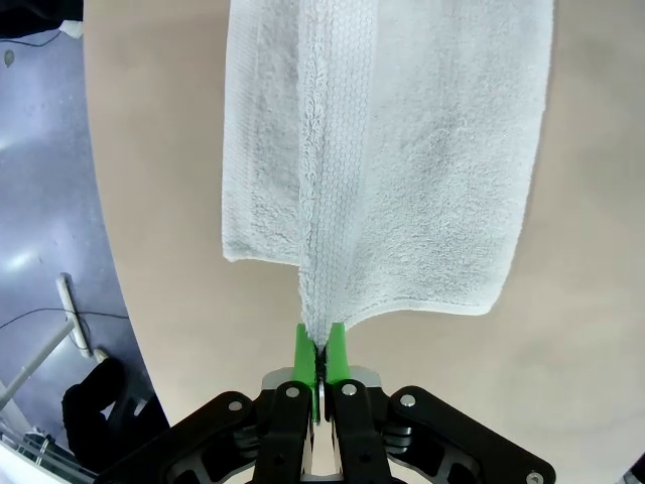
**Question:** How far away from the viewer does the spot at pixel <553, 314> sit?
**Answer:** About 21.4 cm

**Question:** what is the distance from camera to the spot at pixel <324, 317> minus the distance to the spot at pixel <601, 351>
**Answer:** About -8.1 cm

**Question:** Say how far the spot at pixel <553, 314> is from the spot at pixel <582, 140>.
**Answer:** About 11.8 cm

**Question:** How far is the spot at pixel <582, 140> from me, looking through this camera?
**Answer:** About 16.4 cm

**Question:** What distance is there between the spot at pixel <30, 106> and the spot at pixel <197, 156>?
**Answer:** About 153.7 cm

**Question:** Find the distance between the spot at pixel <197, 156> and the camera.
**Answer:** About 19.8 cm

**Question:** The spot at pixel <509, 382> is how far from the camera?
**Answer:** About 24.5 cm

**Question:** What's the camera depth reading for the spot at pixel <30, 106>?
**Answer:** About 108.4 cm

